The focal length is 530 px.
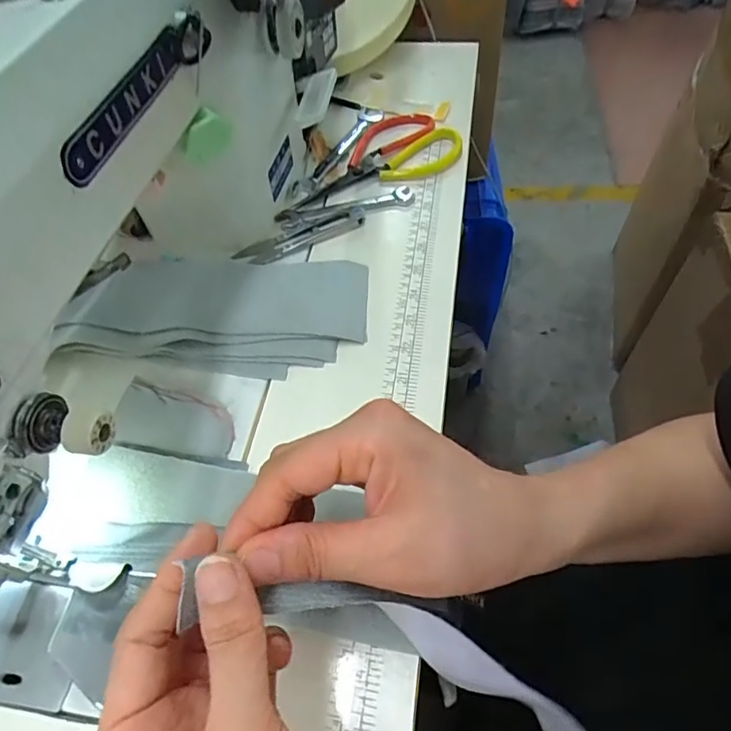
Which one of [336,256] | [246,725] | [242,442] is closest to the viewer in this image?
[246,725]

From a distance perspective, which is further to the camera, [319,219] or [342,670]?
[319,219]

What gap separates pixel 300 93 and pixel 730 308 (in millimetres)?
598

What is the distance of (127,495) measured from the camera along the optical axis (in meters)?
0.32

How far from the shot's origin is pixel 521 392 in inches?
46.32

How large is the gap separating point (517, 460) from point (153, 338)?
85.4 centimetres

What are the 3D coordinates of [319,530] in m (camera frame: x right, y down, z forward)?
(-0.018, 0.065, 0.207)

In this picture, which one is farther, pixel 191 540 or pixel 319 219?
pixel 319 219

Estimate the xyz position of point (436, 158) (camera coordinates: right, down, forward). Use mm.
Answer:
(66, -192, 489)

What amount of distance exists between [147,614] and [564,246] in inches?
56.05

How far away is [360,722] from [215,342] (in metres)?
0.25

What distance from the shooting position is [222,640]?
176 millimetres

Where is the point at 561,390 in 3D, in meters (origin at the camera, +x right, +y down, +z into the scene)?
(0.425, 0.054, 1.142)

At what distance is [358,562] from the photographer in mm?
196

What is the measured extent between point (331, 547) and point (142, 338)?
0.25 meters

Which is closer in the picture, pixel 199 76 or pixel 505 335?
pixel 199 76

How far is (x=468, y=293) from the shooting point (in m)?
0.91

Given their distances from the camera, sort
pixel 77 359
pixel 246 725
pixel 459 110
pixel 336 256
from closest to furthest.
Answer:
1. pixel 246 725
2. pixel 77 359
3. pixel 336 256
4. pixel 459 110

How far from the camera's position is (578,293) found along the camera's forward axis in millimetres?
1251

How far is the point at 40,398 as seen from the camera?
219mm

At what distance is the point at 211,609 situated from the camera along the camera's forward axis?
182 mm

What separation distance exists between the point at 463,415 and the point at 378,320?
725mm

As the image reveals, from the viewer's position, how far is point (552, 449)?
1059mm
